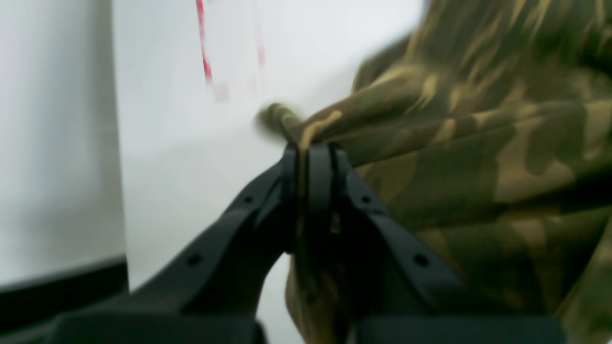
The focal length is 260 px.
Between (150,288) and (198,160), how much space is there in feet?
0.962

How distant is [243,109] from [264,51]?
0.073 m

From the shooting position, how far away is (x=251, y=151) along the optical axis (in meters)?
0.305

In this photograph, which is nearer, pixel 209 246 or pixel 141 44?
pixel 209 246

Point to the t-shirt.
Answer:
[478, 144]

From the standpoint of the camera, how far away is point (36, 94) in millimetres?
387

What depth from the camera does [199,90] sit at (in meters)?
0.330

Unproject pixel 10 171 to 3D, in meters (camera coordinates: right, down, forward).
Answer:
(-0.450, -0.004, 0.379)

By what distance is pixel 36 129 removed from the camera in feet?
1.278

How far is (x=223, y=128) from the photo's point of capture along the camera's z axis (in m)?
0.317

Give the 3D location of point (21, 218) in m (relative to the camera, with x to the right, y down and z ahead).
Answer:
(-0.448, 0.067, 0.393)

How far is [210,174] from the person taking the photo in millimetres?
319

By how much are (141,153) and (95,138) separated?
0.117 meters

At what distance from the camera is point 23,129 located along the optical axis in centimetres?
38.4

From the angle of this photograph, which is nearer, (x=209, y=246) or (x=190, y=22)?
(x=209, y=246)

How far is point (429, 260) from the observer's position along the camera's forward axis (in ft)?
0.209

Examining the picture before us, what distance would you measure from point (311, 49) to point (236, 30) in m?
0.104
